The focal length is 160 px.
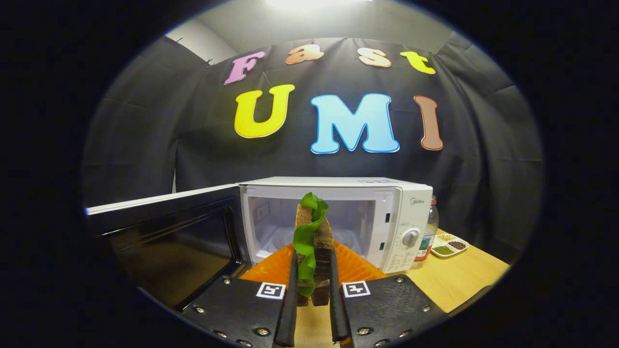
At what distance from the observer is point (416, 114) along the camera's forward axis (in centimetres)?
52.3

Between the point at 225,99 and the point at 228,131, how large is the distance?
0.254 m

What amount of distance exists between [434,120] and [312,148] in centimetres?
59.6

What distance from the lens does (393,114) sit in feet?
1.761

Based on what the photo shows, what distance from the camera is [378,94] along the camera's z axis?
548 mm

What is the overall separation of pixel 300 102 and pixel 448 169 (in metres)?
0.754

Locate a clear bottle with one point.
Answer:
(429, 231)

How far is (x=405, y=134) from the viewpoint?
53.7cm

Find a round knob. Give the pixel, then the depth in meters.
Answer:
(411, 238), 0.248 meters

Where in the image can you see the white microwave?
(333, 217)

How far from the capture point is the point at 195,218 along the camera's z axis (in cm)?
17.2

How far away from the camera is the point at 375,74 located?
1.816 feet

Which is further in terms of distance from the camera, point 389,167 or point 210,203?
point 389,167

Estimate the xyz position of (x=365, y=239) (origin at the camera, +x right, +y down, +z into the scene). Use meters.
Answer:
(0.123, 0.160, 0.333)

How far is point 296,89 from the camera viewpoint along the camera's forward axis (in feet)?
2.021

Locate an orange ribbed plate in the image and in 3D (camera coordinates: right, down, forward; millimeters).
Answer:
(355, 266), at (29, 68, 92)

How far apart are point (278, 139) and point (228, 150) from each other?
10.13 inches

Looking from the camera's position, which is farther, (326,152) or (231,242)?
(326,152)

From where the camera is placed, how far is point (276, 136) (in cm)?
62.7

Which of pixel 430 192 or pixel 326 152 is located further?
pixel 326 152

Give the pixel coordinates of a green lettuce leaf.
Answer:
[306,242]

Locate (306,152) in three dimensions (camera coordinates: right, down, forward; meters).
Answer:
(-0.026, -0.123, 0.612)

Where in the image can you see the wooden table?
(454, 275)
